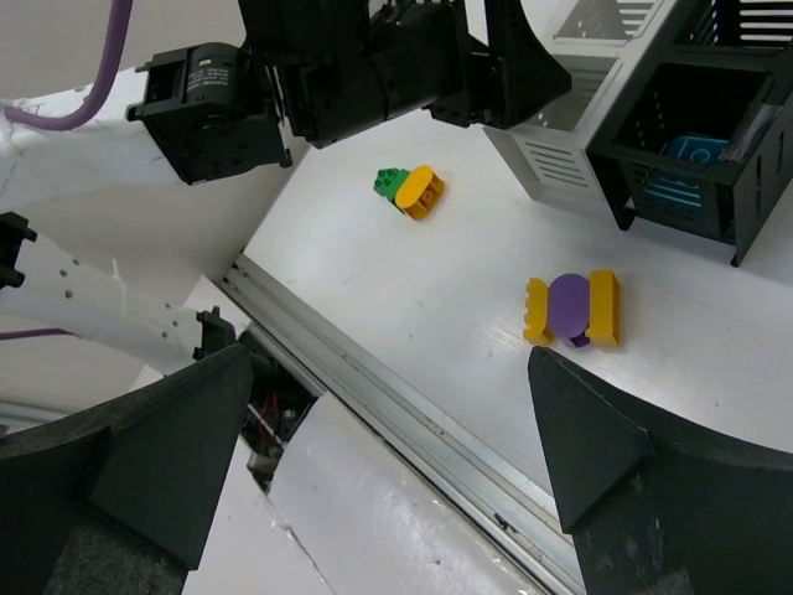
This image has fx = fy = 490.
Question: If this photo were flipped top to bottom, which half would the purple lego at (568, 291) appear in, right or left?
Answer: right

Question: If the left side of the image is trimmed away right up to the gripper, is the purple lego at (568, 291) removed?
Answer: no

